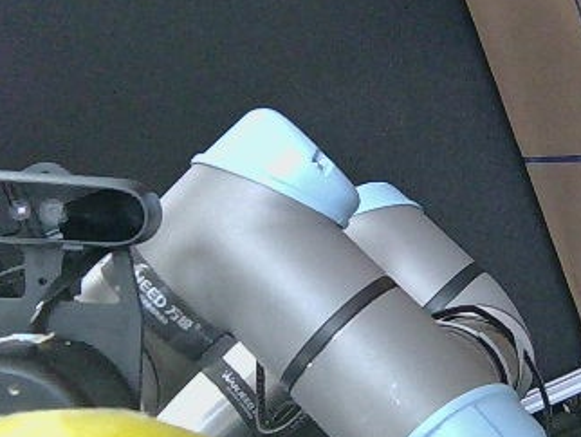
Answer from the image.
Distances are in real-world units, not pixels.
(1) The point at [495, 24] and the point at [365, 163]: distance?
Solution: 0.31 m
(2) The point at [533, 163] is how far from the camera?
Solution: 1.34 m
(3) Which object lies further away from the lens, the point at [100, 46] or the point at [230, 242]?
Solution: the point at [100, 46]
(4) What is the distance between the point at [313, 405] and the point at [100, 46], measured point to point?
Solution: 1.09 m
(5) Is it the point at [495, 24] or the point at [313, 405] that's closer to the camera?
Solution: the point at [313, 405]
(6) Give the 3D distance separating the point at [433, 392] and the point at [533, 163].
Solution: 1.04 m
